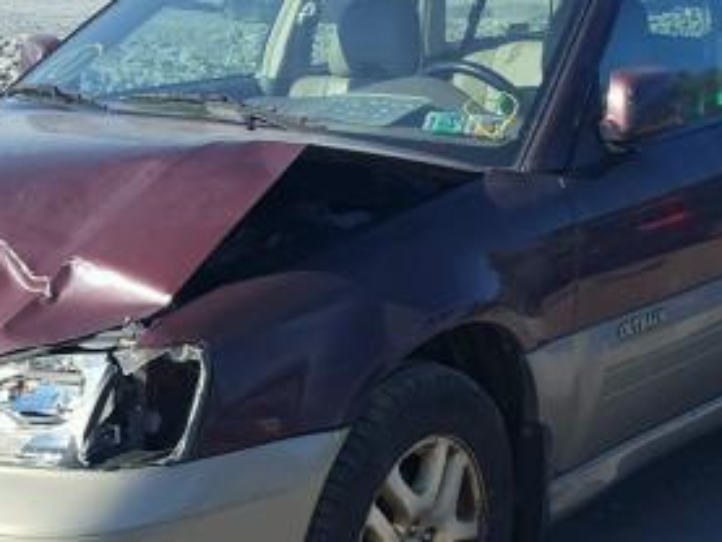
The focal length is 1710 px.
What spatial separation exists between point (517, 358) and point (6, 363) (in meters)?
1.37

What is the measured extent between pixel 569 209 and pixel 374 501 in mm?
1049

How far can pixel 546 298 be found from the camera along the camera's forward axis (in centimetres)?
412

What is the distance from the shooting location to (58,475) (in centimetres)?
309

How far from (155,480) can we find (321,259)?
2.23ft

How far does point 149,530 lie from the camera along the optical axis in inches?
121

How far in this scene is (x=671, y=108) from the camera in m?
4.50

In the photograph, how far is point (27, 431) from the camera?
10.4 feet

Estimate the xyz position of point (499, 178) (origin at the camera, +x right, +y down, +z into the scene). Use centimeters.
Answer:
(33, -22, 416)

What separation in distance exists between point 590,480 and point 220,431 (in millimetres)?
1555

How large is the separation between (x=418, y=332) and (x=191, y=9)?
188 centimetres

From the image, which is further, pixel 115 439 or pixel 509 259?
pixel 509 259

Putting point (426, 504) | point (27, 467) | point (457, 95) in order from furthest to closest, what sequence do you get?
1. point (457, 95)
2. point (426, 504)
3. point (27, 467)

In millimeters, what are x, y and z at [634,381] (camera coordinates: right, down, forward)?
(724, 295, 4561)

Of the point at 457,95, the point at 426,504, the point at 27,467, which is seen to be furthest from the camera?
the point at 457,95

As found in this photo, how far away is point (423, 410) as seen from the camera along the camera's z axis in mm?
3646

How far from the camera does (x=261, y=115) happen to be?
445 cm

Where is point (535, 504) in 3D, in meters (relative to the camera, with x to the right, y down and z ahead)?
(0.43, 0.58, 4.23)

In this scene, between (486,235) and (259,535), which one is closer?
(259,535)

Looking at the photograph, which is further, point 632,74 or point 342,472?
point 632,74

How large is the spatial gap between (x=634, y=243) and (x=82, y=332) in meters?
1.77

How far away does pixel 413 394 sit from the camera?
3633 mm

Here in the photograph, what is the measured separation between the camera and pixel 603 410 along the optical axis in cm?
445
